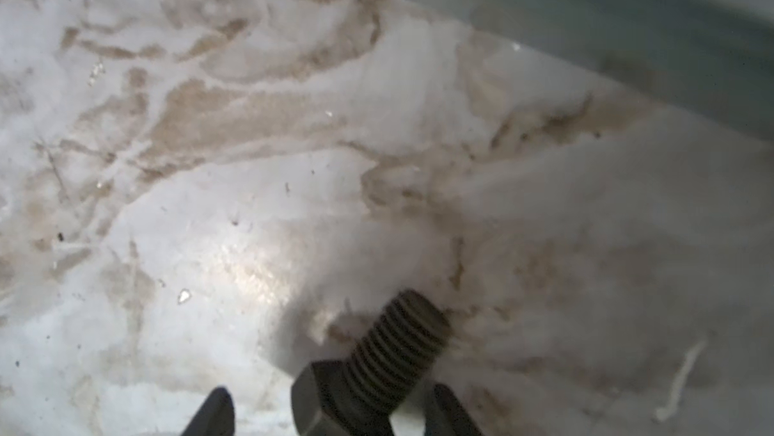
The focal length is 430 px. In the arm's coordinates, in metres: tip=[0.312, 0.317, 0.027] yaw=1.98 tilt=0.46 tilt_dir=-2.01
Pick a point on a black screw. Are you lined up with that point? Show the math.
Black screw: pixel (363, 381)
Going straight down, the gripper lands at: (332, 410)
Gap right in the picture ≈ 0.008 m
Gap up in the picture ≈ 0.012 m
Picture right, in the arm's axes = (cos(yaw), sin(yaw)) = (cos(1.98), sin(1.98)) = (-0.398, 0.917)
Picture up, in the arm's axes = (-sin(yaw), cos(yaw)) = (-0.917, -0.398)
Move = gap right × picture right + gap up × picture up = 0.008 × (-0.398, 0.917) + 0.012 × (-0.917, -0.398) = (-0.014, 0.003) m
New position = tip + move = (0.312, 0.317) + (-0.014, 0.003) = (0.298, 0.320) m
Distance to move = √((-0.014)² + 0.003²) = 0.014 m
Lined up (within 0.02 m)? 0.014 < 0.02, so yes
